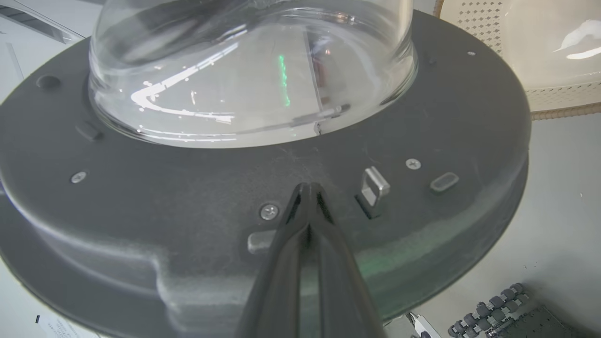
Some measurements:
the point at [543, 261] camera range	15 in
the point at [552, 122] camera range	13 in
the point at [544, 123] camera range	14 in
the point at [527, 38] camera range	13 in
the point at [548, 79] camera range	13 in
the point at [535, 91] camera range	13 in
